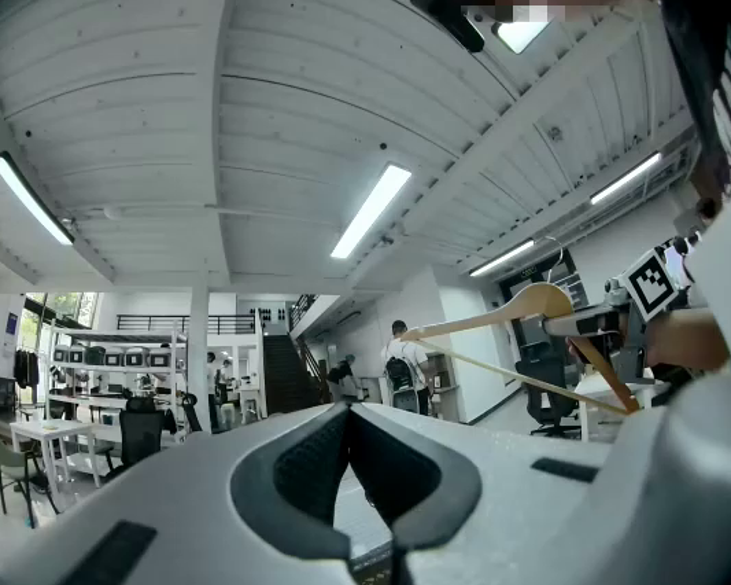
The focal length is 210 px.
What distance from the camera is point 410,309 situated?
3914mm

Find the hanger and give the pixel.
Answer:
[532,304]

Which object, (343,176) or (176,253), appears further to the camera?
(176,253)

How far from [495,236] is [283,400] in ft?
17.962

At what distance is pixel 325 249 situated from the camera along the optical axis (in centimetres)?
269.4

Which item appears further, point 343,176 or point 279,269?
point 279,269

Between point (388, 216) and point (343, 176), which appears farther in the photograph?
point (388, 216)

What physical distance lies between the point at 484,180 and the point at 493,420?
10.918ft

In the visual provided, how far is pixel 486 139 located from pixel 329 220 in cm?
164.7

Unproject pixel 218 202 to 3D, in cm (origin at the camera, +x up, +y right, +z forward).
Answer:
(77.4, -120.1, 140.7)

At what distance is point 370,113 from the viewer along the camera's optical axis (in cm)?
118.2

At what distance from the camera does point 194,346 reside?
2097 mm

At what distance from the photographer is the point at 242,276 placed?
9.134ft

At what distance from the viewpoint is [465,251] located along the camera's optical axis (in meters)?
3.278

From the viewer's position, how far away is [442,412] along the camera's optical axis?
2.733 m

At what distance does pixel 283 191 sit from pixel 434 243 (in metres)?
2.144

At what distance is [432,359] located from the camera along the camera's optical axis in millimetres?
3270

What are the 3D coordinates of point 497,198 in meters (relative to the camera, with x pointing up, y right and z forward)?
(1.131, 1.593, 2.205)
